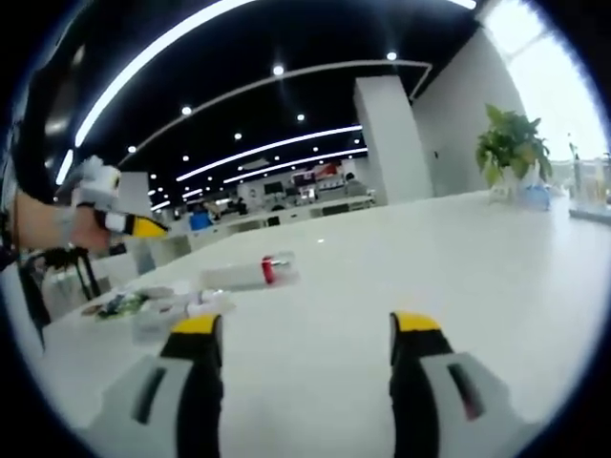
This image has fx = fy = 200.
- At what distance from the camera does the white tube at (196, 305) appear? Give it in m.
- Roughly 0.186 metres from the viewpoint.
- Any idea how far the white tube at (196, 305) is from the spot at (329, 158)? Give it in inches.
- It comes to 187.5 inches.
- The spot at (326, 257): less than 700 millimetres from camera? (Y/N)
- Y
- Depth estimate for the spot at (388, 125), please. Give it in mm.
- Roughly 2268 millimetres from the viewpoint.
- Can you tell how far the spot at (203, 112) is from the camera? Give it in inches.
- That's 110.4 inches.
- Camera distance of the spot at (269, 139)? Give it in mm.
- I'd say 4547 millimetres.
